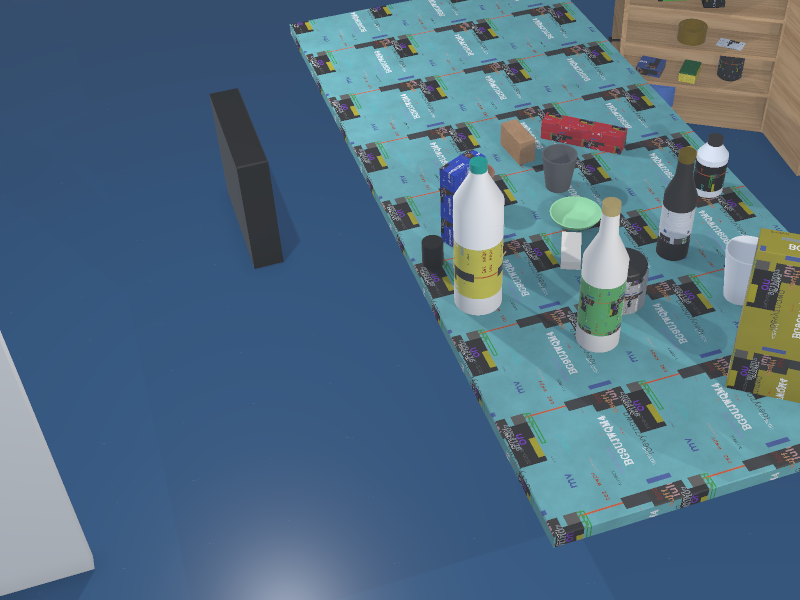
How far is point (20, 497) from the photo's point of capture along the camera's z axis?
234.3 cm

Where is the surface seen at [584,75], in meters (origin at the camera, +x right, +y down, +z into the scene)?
(0.434, -0.528, 2.574)

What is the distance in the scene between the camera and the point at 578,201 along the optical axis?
2.200 metres

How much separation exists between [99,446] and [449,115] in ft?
4.126

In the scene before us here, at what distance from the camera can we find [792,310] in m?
1.686

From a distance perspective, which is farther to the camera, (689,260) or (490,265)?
(689,260)

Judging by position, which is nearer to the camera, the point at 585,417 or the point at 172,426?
the point at 585,417

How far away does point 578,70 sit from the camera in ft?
8.501

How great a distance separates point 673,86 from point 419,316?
4.272 ft

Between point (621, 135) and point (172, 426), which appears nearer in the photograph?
point (621, 135)

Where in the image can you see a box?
(518, 142)

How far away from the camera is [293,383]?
298.7 cm

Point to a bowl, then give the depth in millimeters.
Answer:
(575, 213), 2192 millimeters

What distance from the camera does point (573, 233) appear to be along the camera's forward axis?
6.966 ft

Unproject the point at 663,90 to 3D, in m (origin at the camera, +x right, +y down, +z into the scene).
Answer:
(0.915, -0.728, 3.802)

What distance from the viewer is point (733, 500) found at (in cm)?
264.0

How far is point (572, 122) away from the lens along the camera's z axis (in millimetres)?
2356

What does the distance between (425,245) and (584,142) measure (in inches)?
20.10

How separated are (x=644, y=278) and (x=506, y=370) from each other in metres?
0.298
